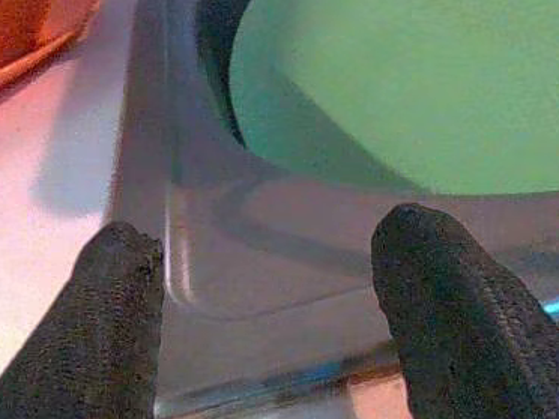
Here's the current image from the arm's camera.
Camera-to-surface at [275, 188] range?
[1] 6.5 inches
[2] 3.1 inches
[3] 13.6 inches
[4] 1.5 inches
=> [1] 6.5 inches
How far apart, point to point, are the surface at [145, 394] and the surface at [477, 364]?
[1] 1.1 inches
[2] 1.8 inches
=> [2] 1.8 inches
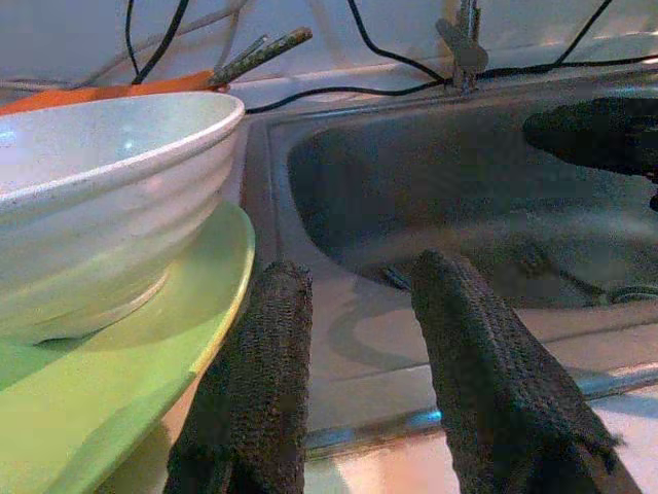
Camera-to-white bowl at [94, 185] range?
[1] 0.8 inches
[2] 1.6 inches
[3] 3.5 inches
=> [3] 3.5 inches
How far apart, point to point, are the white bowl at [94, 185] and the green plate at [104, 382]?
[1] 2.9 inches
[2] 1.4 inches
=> [1] 2.9 inches
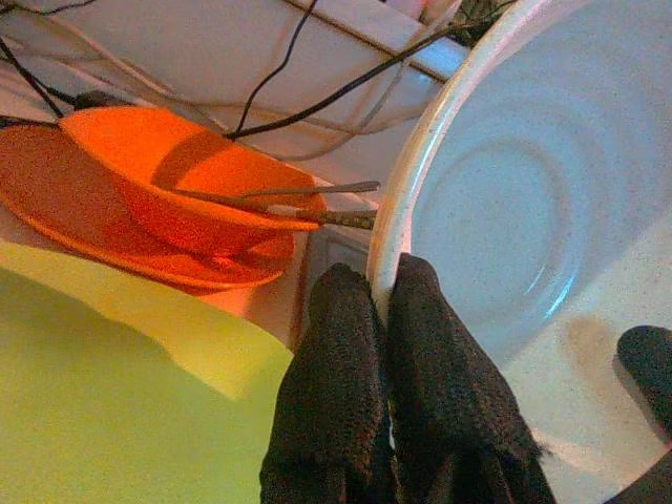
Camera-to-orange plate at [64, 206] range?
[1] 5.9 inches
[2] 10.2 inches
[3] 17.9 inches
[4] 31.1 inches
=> [2] 10.2 inches
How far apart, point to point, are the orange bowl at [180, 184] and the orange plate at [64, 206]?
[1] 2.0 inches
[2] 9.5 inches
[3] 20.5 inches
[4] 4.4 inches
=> [4] 4.4 inches
